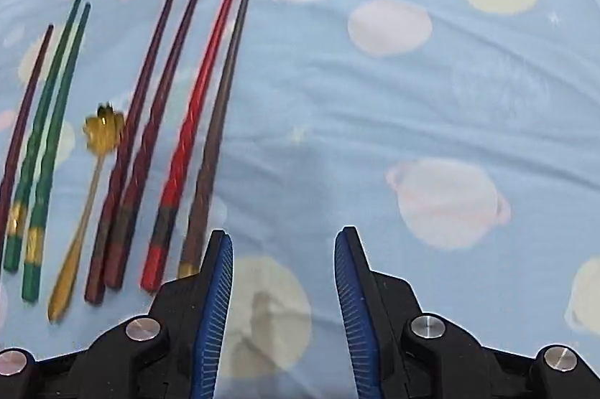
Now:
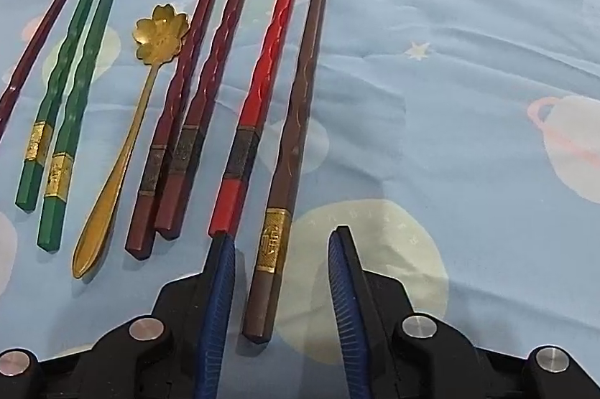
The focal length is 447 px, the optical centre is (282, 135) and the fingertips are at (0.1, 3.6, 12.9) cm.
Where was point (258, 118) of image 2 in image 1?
[174, 197]
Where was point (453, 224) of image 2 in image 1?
[318, 274]
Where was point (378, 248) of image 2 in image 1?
[260, 293]
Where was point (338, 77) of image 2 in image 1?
[235, 161]
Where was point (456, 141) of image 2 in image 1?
[324, 208]
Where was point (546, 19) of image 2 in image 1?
[416, 92]
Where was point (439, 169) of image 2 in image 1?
[310, 232]
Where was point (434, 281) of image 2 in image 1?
[302, 318]
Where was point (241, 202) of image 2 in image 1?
[163, 264]
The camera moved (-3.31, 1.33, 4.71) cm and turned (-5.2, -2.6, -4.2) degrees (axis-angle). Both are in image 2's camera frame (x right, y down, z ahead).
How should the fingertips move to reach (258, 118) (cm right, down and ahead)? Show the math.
Match in image 1: (174, 197)
Lens distortion: small
With the camera's turn undone = (174, 197) rotated by (5.2, 2.6, 4.2) degrees = (193, 149)
Parallax in x = 193 − 258 = -65 px
Pixels from centre = 193 − 282 = -89 px
Depth = (focal length × move right − pixels from centre × move ahead) ÷ parallax = (447 × (-3.31) − (-89) × 4.71) ÷ (-65) = (-1479.57 − (-419.19)) ÷ (-65) = -1060.38 ÷ (-65) = 16.3 cm
Right of the camera = (x − centre x) × depth ÷ focal length = (258 − 282) × 16.3 ÷ 447 = -0.9 cm
Down from the camera = (y − centre y) × depth ÷ focal length = (118 − 135) × 16.3 ÷ 447 = -0.6 cm
Offset = (right, down, depth) − fingertips = (-0.9, -0.6, 16.3) − (0.1, 3.6, 12.9) = (-1.0, -4.2, 3.4) cm
Between the fingers? no
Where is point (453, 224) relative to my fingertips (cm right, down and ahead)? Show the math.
Match in image 1: (318, 274)
Lens distortion: too large to triangulate
Depth ≈ 12.4 cm
Right of the camera ≈ 5.1 cm
Down from the camera ≈ 2.7 cm
Offset = (right, down, depth) − fingertips = (5.1, 2.7, 12.4) − (0.1, 3.6, 12.9) = (5.0, -0.9, -0.5) cm
Between the fingers? maybe
